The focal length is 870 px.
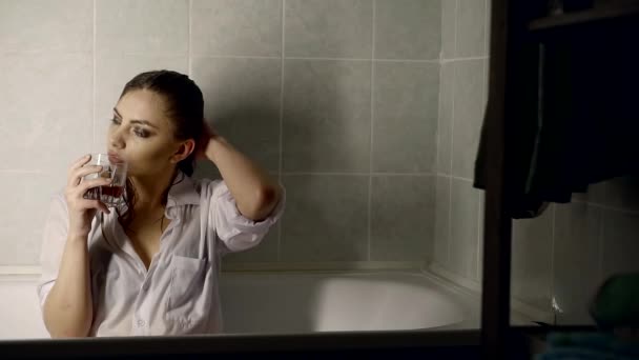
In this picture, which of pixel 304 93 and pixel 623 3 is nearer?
pixel 623 3

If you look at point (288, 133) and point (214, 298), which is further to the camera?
point (288, 133)

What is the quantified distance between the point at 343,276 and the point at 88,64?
85 centimetres

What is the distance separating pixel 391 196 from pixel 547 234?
26.9 inches

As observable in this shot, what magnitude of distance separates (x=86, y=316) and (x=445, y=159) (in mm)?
1047

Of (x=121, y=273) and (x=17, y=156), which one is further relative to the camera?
(x=17, y=156)

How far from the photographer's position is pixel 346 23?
2.34 metres

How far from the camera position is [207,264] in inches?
75.5

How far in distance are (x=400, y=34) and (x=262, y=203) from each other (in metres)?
0.76

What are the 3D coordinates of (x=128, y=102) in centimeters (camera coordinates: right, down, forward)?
(-41, -16, 185)

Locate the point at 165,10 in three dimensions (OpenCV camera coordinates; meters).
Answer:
(-0.40, -0.44, 2.24)

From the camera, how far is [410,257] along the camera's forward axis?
2430 millimetres

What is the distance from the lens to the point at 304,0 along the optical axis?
7.55ft

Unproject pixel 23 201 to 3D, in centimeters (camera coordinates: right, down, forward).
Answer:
(-75, 5, 222)

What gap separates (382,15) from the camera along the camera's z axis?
7.72 feet

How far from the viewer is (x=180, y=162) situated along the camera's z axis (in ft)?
6.52

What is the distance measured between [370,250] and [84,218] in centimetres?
90

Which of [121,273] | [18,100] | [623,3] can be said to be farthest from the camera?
[18,100]

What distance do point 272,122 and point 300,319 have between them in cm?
52

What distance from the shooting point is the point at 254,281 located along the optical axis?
88.7 inches

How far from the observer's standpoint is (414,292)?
87.3 inches

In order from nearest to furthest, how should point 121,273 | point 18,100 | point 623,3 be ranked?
1. point 623,3
2. point 121,273
3. point 18,100

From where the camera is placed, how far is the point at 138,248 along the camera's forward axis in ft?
6.25
